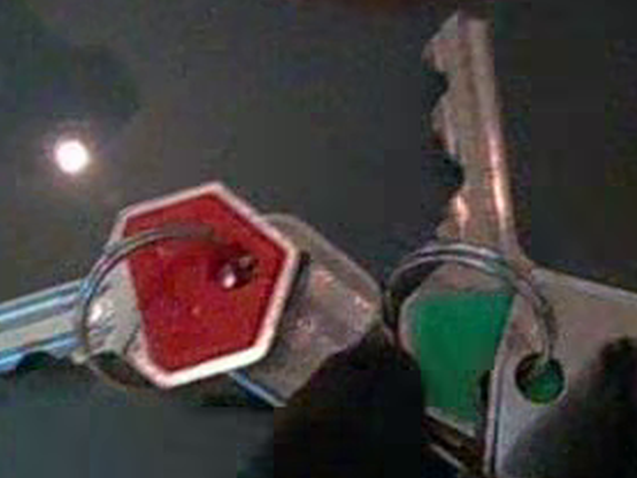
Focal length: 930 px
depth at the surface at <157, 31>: 0.125m
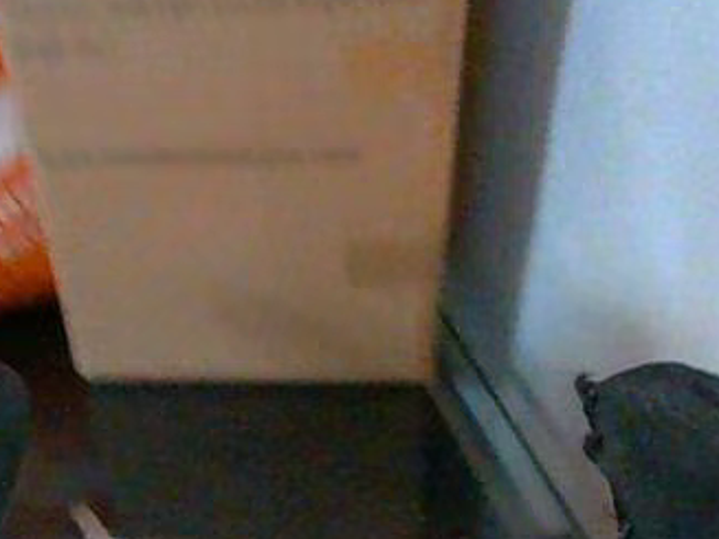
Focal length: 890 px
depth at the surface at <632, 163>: 0.340m
